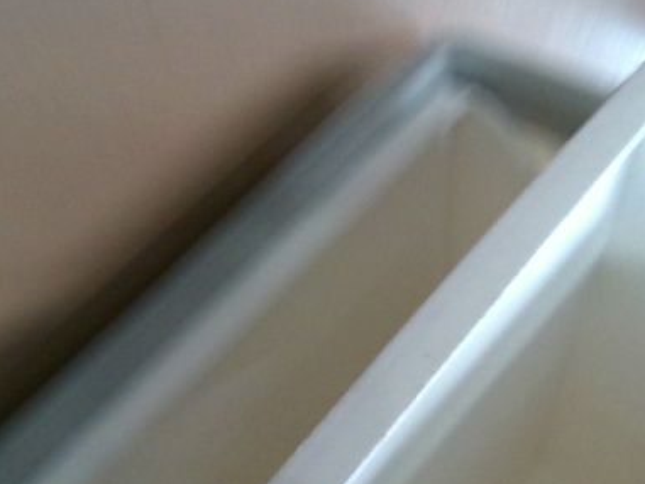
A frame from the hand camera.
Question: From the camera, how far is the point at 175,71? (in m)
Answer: 0.155

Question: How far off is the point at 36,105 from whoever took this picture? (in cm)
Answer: 13.3

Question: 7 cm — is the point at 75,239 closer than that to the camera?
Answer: no

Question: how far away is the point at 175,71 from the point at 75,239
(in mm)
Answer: 46

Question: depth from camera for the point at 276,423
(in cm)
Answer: 20.6

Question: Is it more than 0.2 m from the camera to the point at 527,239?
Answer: no

